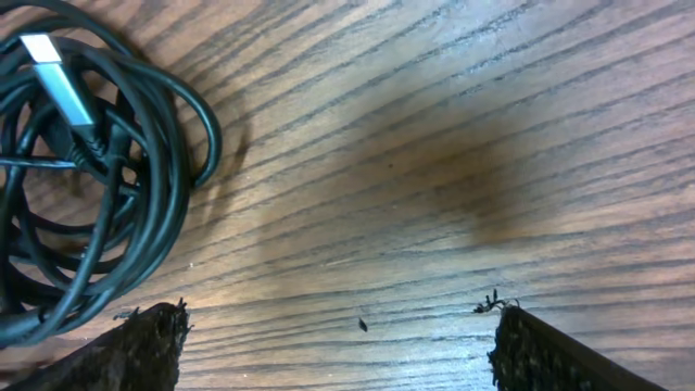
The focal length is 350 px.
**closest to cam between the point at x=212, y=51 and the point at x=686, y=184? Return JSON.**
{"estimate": "point at x=686, y=184"}

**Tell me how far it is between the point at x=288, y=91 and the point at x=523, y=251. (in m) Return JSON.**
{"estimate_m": 0.099}

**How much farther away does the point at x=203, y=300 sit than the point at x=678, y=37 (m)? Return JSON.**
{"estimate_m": 0.059}

